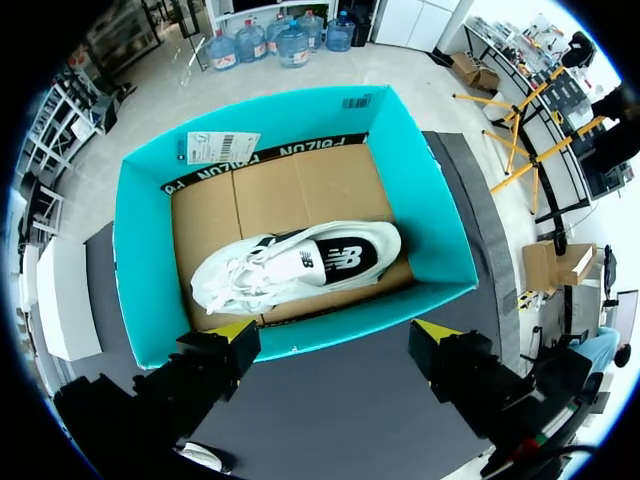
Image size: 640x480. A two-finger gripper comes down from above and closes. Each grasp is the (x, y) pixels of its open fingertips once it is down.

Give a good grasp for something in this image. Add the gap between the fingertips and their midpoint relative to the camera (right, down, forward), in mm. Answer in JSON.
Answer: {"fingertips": [[270, 234], [286, 305]], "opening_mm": 90, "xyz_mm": [-70, 29, 248]}

